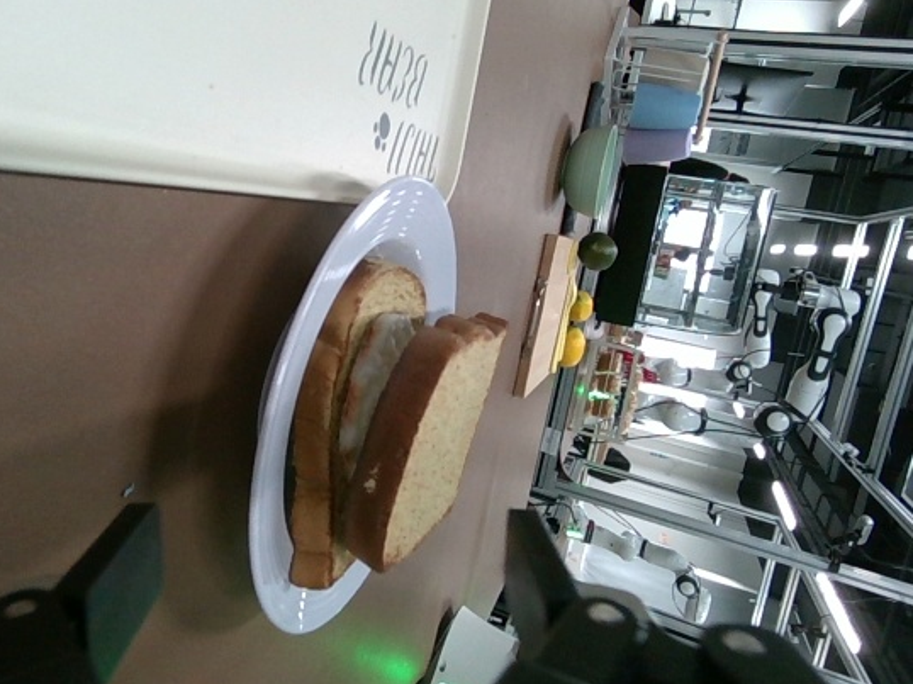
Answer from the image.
Is the plate at (401, 224) inside 3.3 in of the manipulator's finger tips? Answer: no
Is the tray at (270, 41) inside 10 in of the manipulator's finger tips? Answer: yes
Is the brown bread slice at (406, 482) inside 6.1 in of the manipulator's finger tips? Answer: yes
